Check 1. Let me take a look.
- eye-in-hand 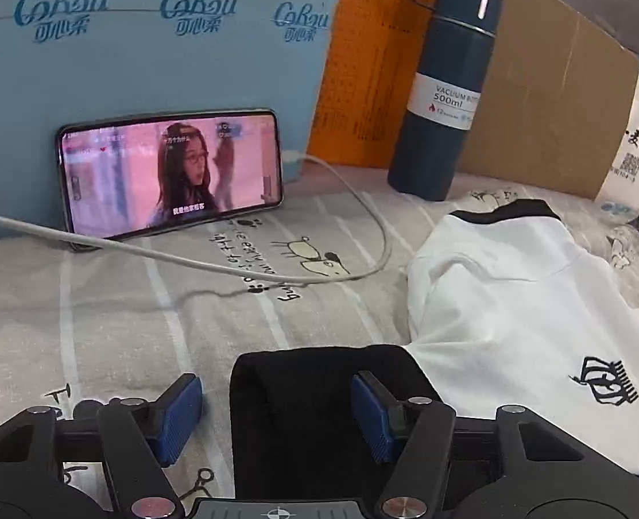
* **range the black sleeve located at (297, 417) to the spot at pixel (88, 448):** 7 cm
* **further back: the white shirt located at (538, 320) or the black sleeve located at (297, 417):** the white shirt
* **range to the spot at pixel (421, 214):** 36 cm
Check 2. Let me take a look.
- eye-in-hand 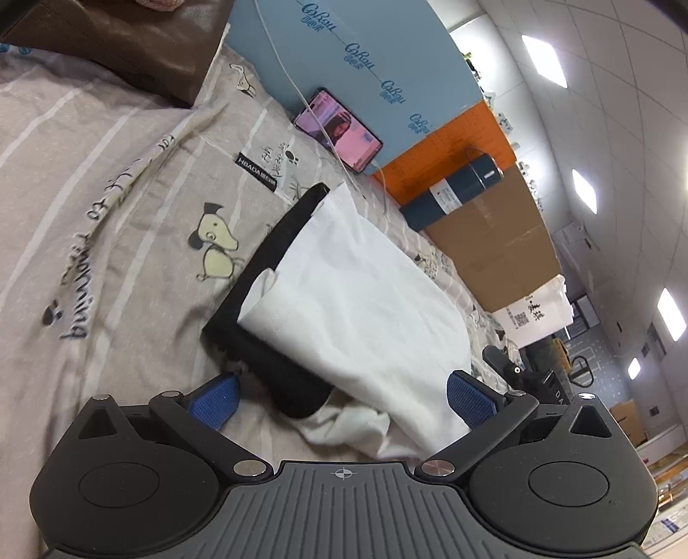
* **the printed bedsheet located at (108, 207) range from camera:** 11 cm
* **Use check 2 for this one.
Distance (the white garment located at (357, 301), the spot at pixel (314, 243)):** 6 cm
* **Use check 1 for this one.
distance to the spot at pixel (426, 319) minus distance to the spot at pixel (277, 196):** -12 cm
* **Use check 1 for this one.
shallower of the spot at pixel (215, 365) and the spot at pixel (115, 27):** the spot at pixel (215, 365)
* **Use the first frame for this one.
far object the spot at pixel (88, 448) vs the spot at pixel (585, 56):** the spot at pixel (585, 56)
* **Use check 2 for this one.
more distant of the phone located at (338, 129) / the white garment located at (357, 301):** the phone
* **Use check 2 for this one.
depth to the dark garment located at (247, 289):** 18 cm
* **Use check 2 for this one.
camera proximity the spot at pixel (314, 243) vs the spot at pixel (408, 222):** the spot at pixel (314, 243)
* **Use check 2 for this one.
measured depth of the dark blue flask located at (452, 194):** 57 cm
